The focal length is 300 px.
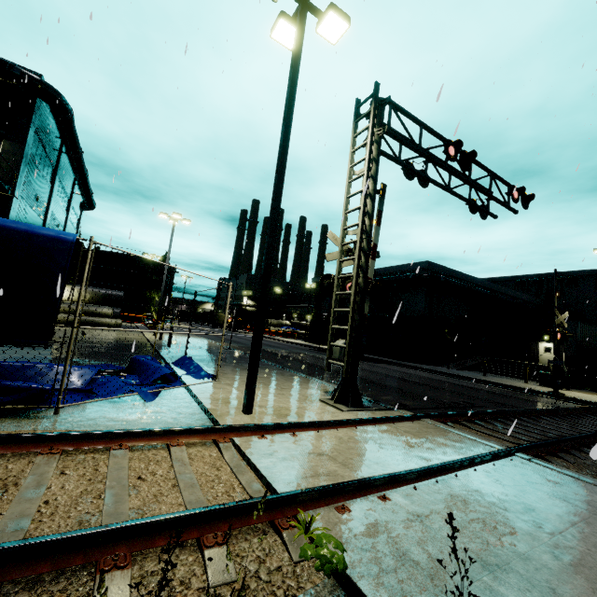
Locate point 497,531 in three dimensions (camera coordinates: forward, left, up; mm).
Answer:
(3205, -2138, -2499)

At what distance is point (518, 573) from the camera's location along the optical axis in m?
2.62

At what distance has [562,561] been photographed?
2.86 metres

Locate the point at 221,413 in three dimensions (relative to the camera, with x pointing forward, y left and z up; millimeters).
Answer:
(6047, 1559, -2334)

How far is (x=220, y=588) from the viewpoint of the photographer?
2.21 meters

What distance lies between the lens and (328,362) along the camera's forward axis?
820 centimetres

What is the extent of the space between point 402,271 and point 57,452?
34.4 metres

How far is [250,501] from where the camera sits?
2875 mm

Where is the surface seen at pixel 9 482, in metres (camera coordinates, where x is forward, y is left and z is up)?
(3.05, 2.95, -1.88)

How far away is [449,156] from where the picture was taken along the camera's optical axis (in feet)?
30.7

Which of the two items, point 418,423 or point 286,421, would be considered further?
point 418,423

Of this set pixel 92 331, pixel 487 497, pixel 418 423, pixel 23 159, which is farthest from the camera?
pixel 92 331

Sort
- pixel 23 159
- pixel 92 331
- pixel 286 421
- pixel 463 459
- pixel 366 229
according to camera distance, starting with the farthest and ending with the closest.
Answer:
pixel 92 331 > pixel 23 159 > pixel 366 229 > pixel 286 421 > pixel 463 459

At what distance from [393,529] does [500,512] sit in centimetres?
160

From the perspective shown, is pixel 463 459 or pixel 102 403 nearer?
pixel 463 459

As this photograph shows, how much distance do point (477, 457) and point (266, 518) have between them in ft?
12.9

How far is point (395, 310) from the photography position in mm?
35219

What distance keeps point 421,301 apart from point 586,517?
29487mm

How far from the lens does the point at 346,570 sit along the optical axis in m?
2.41

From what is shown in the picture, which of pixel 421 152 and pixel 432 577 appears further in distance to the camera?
pixel 421 152

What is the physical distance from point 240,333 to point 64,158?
3943 centimetres

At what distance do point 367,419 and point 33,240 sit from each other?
23.3 ft

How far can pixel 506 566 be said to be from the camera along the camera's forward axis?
2.68 metres
